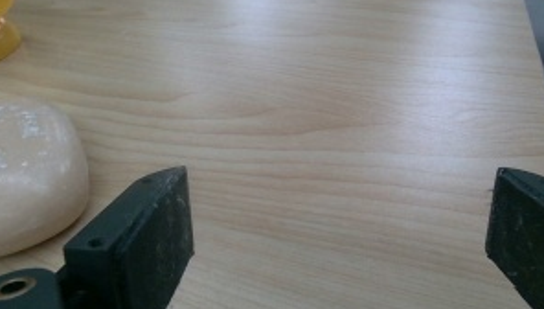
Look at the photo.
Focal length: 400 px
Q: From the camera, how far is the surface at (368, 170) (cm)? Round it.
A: 18 centimetres
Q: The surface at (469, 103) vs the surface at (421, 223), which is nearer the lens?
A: The surface at (421, 223)
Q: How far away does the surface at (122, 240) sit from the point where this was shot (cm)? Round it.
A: 7 centimetres
